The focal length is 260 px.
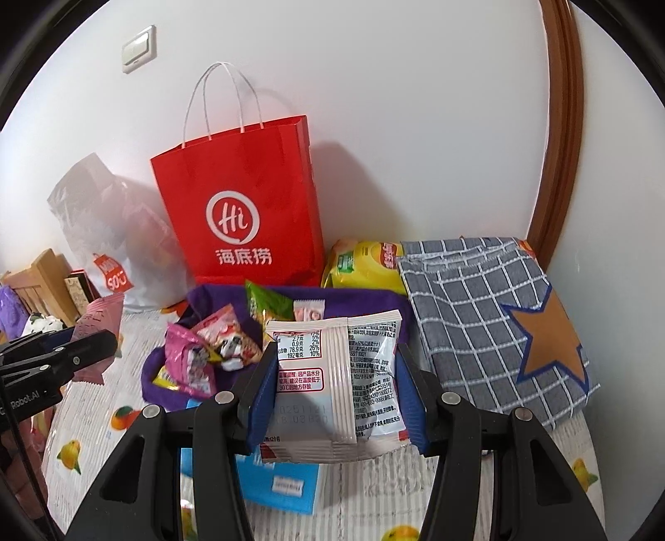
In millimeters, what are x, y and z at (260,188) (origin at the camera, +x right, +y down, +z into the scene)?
(-97, -119, 297)

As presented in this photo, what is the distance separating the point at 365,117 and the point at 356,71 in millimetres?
80

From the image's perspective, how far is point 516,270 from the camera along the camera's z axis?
34.2cm

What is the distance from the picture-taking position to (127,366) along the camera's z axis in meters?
0.31

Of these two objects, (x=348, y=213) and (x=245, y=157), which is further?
(x=348, y=213)

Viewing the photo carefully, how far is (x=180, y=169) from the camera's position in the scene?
0.28 m

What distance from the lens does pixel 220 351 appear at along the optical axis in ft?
0.97

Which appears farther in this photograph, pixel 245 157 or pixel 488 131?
pixel 488 131

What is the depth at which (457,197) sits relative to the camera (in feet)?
1.39

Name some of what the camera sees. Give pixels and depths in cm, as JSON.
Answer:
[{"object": "yellow chip bag", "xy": [366, 266], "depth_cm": 40.5}, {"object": "white snack packet", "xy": [337, 383], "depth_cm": 9.7}, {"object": "grey checked cloth bag", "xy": [491, 316], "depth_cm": 32.6}, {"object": "purple cloth basket", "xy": [374, 304], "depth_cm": 36.6}, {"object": "blue box", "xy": [283, 483], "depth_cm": 16.3}, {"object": "red paper bag", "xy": [245, 208], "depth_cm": 31.7}]

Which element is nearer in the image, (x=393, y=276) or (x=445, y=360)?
(x=445, y=360)

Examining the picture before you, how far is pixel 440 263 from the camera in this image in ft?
1.27

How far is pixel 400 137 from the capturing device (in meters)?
0.36

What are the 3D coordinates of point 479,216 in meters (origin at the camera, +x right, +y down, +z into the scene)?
(0.281, -0.133, 0.442)

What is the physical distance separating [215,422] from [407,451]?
0.798 ft

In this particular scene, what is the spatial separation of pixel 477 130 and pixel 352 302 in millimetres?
370

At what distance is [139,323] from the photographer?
1.250 ft

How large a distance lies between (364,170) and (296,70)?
0.21 meters
